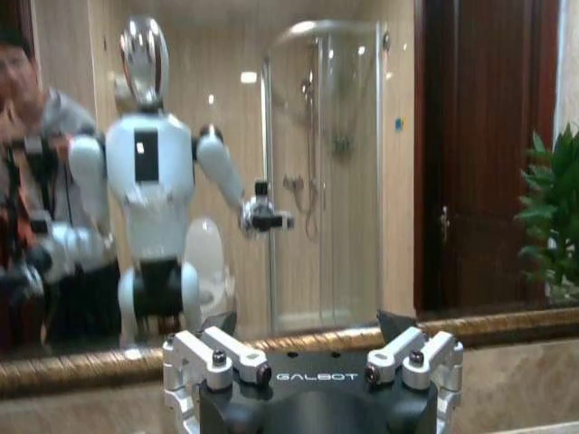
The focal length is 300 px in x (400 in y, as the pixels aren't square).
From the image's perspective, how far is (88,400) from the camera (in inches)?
18.10

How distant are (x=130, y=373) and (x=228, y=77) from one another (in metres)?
2.364

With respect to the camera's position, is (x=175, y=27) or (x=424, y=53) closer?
(x=424, y=53)

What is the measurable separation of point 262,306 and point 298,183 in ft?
2.822

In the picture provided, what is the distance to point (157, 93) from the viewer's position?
98.3 cm

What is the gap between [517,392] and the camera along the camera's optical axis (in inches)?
20.39

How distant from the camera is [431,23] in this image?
149.7 centimetres

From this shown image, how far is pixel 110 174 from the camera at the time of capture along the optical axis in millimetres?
970

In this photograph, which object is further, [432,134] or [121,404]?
[432,134]

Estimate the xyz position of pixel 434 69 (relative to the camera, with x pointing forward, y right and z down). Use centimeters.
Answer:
(151.2, 74.7, -58.6)

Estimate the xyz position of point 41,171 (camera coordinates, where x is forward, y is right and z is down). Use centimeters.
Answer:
(129.6, -110.2, -16.1)

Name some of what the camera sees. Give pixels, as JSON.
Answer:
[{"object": "mirror", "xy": [362, 181]}]

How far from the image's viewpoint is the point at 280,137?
257.0 centimetres

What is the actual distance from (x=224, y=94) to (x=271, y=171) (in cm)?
63.7

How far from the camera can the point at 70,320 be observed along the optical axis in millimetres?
1368

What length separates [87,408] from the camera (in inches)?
18.08

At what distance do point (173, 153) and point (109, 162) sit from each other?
203 mm
